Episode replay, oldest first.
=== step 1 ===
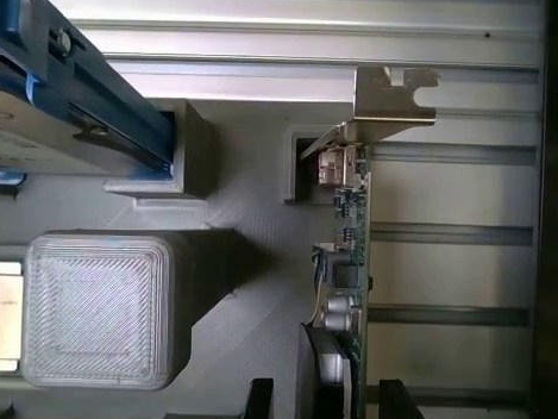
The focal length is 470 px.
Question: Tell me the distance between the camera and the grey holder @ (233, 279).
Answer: 224 millimetres

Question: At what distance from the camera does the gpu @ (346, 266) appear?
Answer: 157 millimetres

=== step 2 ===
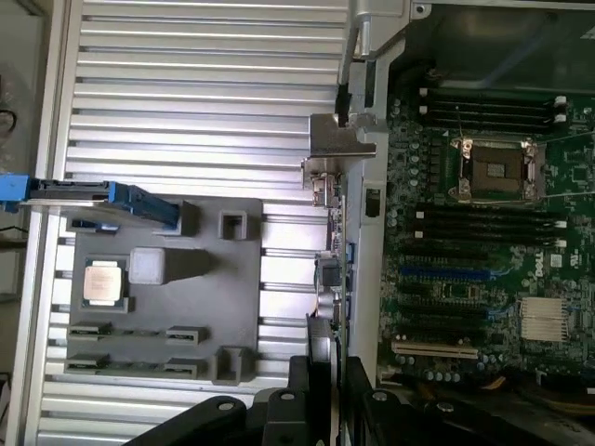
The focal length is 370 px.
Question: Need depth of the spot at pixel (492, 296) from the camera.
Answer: 390 millimetres

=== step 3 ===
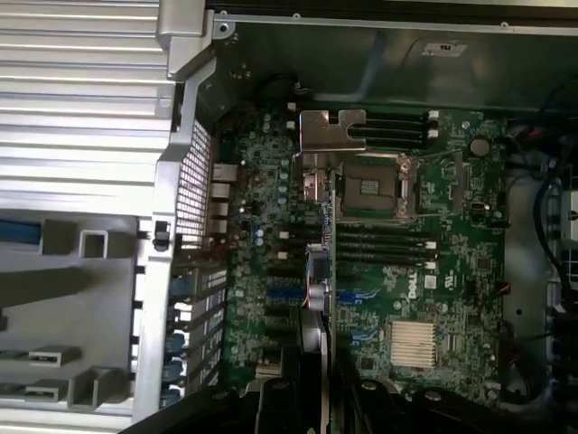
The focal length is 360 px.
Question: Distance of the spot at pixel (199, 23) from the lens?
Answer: 242 millimetres

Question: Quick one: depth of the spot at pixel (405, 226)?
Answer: 373 millimetres

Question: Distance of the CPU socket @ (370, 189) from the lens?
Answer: 376 millimetres

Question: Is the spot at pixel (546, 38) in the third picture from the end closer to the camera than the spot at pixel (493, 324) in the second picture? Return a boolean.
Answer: true

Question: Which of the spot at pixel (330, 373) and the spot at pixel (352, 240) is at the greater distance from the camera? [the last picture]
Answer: the spot at pixel (352, 240)

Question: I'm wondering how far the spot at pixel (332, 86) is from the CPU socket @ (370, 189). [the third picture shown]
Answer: 112 millimetres

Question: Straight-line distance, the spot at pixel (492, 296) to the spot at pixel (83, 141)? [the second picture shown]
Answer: 511 millimetres

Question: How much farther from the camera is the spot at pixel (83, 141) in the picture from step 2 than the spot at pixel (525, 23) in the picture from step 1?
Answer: 219 millimetres

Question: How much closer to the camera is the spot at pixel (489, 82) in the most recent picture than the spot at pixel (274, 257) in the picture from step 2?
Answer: 105 millimetres

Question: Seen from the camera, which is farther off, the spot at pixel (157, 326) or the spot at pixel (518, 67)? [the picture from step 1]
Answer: the spot at pixel (518, 67)

